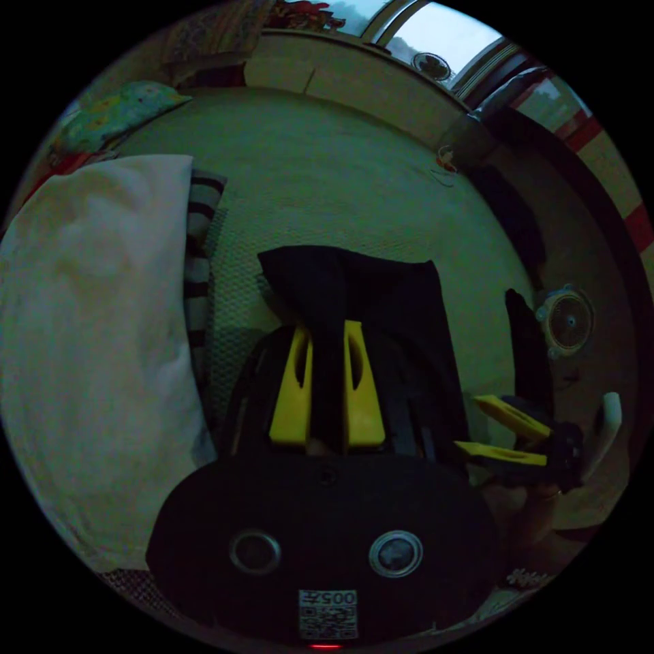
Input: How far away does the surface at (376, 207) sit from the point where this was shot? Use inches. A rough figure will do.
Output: Roughly 15 in from the viewpoint.
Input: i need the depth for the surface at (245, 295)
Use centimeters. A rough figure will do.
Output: It's 23 cm away.
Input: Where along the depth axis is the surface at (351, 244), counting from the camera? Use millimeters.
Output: About 316 mm from the camera.
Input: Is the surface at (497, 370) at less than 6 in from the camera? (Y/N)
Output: N
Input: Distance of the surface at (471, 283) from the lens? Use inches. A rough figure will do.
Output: Approximately 17 in.
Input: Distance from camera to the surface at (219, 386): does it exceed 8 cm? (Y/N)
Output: Y
